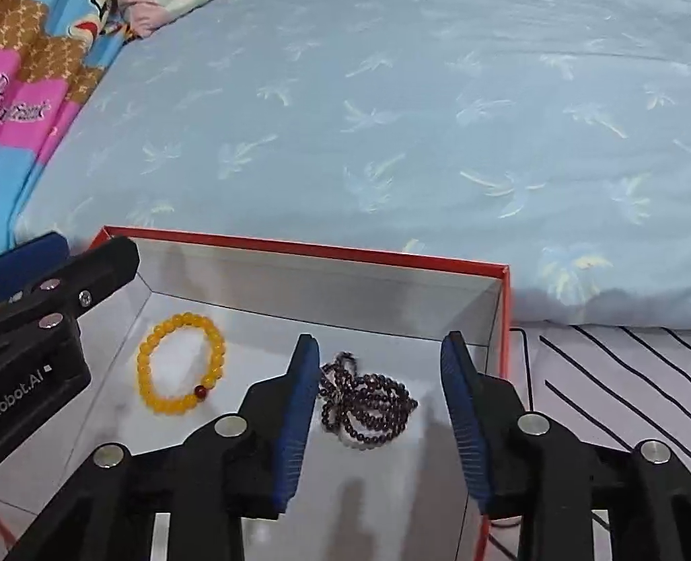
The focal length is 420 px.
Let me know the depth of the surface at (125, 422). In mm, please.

211

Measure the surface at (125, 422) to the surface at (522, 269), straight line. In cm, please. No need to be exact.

23

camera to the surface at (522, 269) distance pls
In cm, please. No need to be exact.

19

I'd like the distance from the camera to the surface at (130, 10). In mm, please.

556

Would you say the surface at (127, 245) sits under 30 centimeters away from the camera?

yes

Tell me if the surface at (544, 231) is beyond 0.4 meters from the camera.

no

